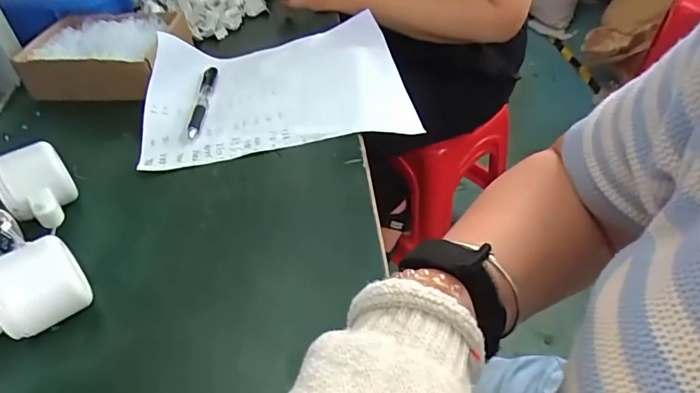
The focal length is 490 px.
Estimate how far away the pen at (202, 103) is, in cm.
55.8
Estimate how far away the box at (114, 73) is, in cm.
61.6
